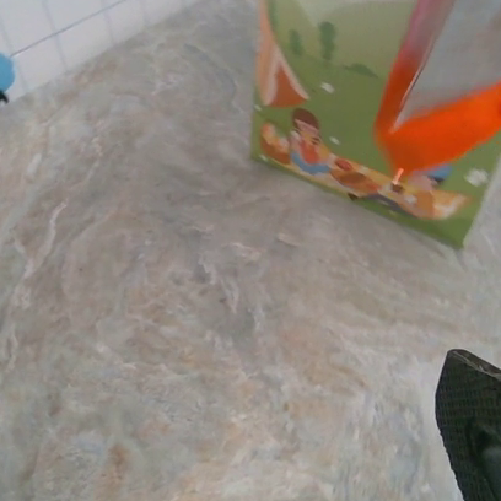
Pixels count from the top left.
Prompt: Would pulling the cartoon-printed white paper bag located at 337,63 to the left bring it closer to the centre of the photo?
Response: yes

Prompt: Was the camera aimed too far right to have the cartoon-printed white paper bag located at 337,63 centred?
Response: no

